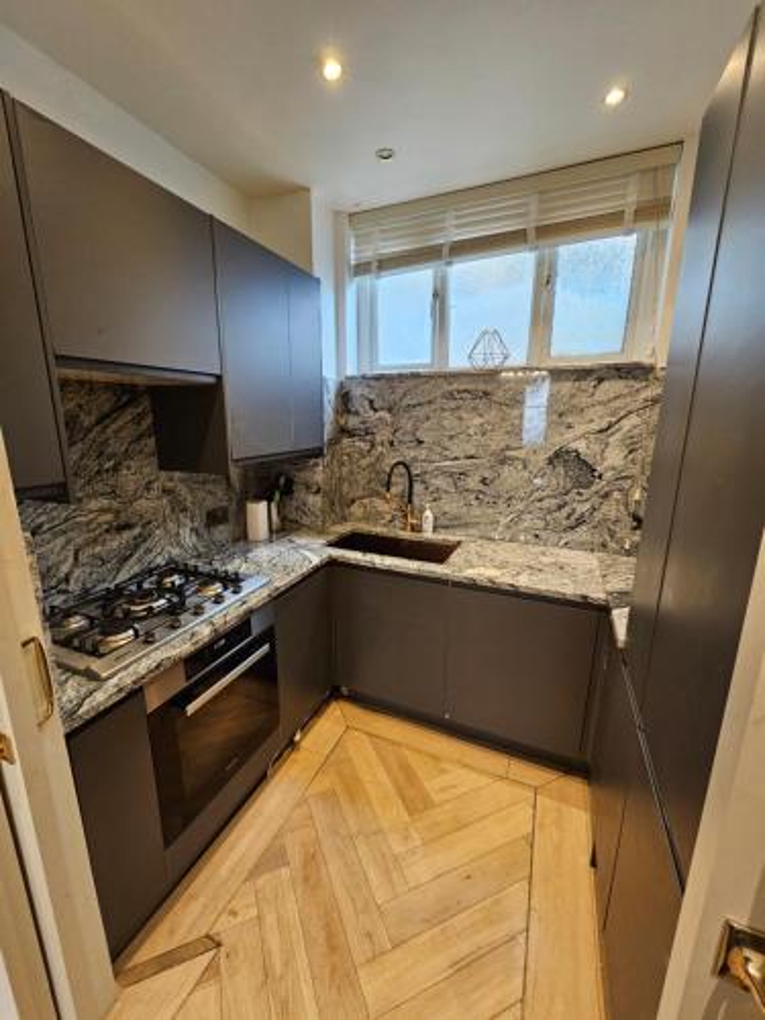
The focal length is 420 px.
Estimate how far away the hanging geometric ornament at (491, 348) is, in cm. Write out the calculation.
Edges: (468, 353), (510, 353)
Real span ≈ 23.0 cm
Apparent span = 510 − 468 = 42 px
Distance = focal length × real span / apparent span = 420 × 23.0 / 42 = 230.0 cm
